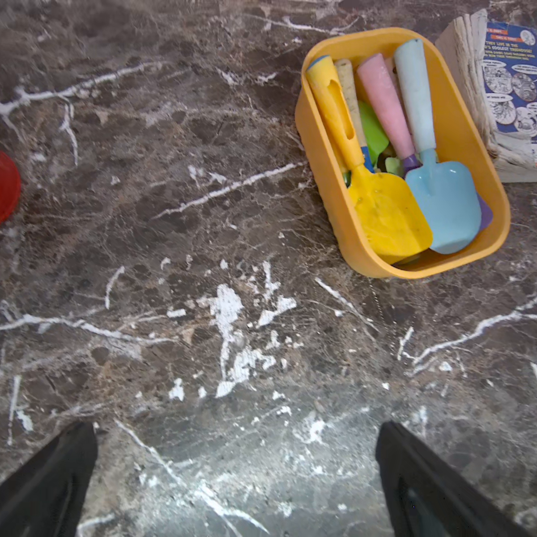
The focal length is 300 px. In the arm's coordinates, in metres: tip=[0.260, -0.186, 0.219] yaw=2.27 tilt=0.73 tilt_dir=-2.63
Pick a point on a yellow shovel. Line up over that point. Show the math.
Yellow shovel: pixel (392, 219)
Spot straight below the gripper: (200, 376)
Offset right in the picture ≈ 0.191 m
Offset up in the picture ≈ 0.144 m
Picture right, in the arm's axes = (cos(yaw), sin(yaw)) = (cos(2.27), sin(2.27)) = (-0.644, 0.765)
Picture up, in the arm's axes = (-sin(yaw), cos(yaw)) = (-0.765, -0.644)
Move = offset right × picture right + offset up × picture up = 0.191 × (-0.644, 0.765) + 0.144 × (-0.765, -0.644) = (-0.233, 0.053) m
New position = tip + move = (0.260, -0.186) + (-0.233, 0.053) = (0.027, -0.133) m
Length of the move = √((-0.233)² + 0.053²) = 0.239 m
Lined up before the move (within 0.02 m)? 0.239 ≥ 0.02, so no
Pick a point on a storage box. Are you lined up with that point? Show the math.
Storage box: pixel (458, 138)
Spot straight below the gripper: (200, 376)
Offset right in the picture ≈ 0.269 m
Offset up in the picture ≈ 0.228 m
Picture right, in the arm's axes = (cos(yaw), sin(yaw)) = (cos(2.27), sin(2.27)) = (-0.644, 0.765)
Picture up, in the arm's axes = (-sin(yaw), cos(yaw)) = (-0.765, -0.644)
Move = offset right × picture right + offset up × picture up = 0.269 × (-0.644, 0.765) + 0.228 × (-0.765, -0.644) = (-0.348, 0.059) m
New position = tip + move = (0.260, -0.186) + (-0.348, 0.059) = (-0.088, -0.127) m
Length of the move = √((-0.348)² + 0.059²) = 0.353 m
Lined up (within 0.02 m)? 0.353 ≥ 0.02, so no
